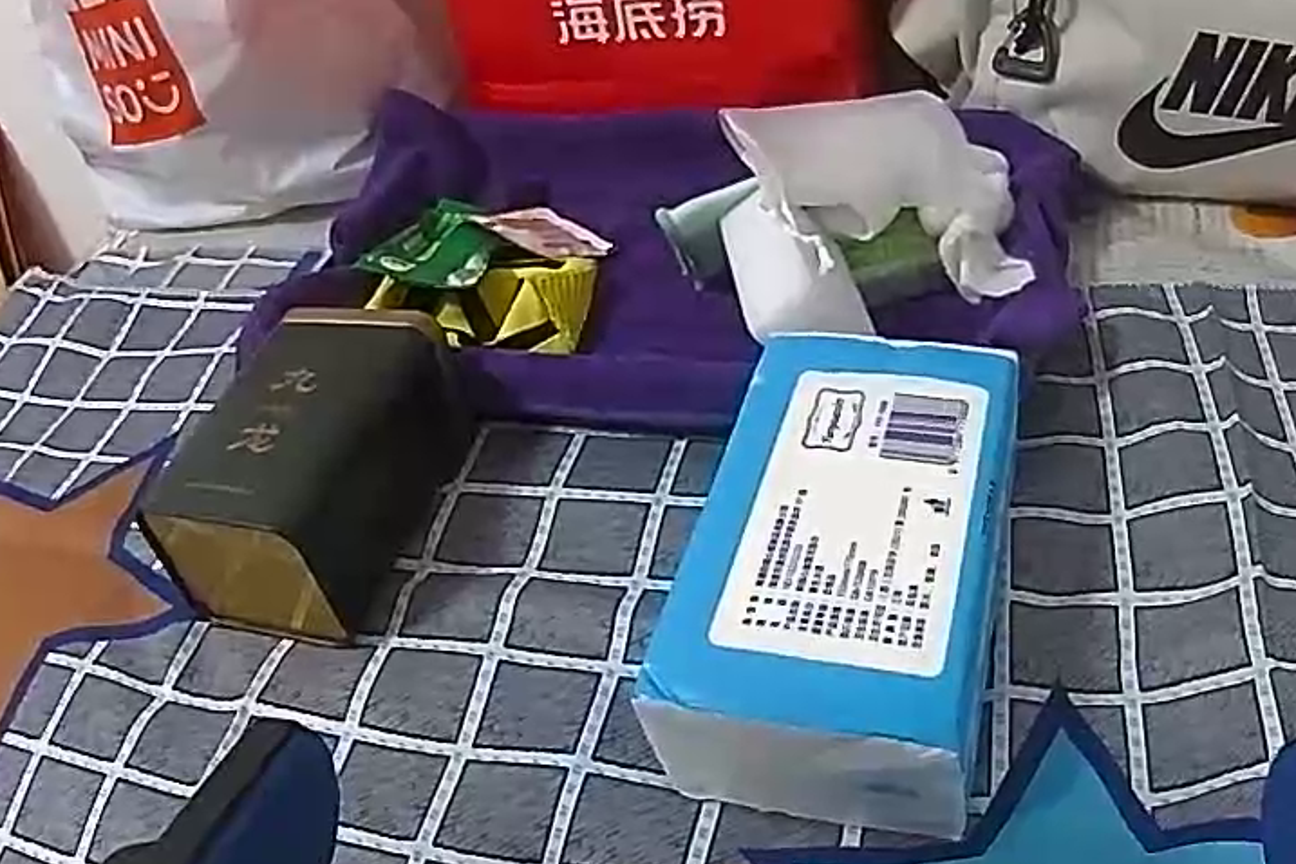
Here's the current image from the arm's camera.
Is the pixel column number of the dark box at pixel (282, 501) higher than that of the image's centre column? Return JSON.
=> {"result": "no"}
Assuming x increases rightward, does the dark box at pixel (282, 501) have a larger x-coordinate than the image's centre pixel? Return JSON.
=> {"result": "no"}
